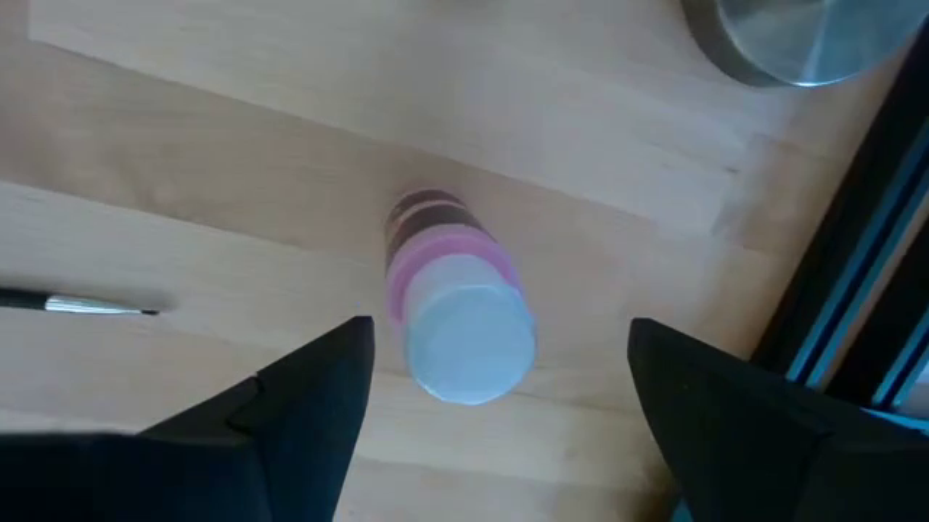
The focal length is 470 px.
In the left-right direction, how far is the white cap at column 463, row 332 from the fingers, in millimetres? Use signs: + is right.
-10
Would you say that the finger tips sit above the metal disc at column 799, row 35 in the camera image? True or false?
False
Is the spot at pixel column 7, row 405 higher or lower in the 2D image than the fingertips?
Lower
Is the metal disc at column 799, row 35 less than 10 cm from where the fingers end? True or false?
False
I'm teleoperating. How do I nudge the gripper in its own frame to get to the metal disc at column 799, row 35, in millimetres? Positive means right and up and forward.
(110, 71, 89)
